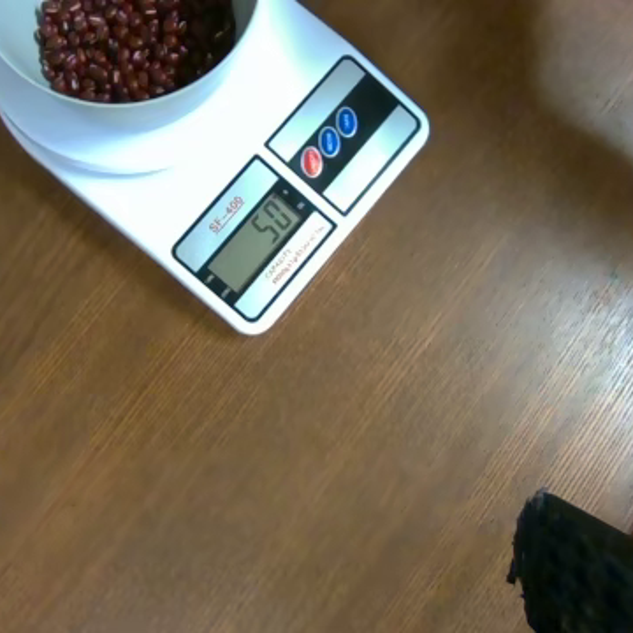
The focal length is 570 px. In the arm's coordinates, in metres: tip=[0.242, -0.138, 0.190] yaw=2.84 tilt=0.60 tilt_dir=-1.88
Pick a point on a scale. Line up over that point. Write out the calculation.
Scale: at (236, 190)
Where the gripper would land: (254, 439)
Offset right in the image ≈ -0.010 m
Offset up in the image ≈ 0.125 m
Image right, in the arm's axes = (cos(yaw), sin(yaw)) = (cos(2.84), sin(2.84)) = (-0.955, 0.297)
Image up, in the arm's axes = (-sin(yaw), cos(yaw)) = (-0.297, -0.955)
Move = offset right · image right + offset up · image up = -0.010 · (-0.955, 0.297) + 0.125 · (-0.297, -0.955) = (-0.028, -0.122) m
Target = tip + move = (0.242, -0.138) + (-0.028, -0.122) = (0.214, -0.260) m
Length of the move = √((-0.028)² + (-0.122)²) = 0.125 m
Lined up before the move (within 0.02 m)? 0.125 ≥ 0.02, so no
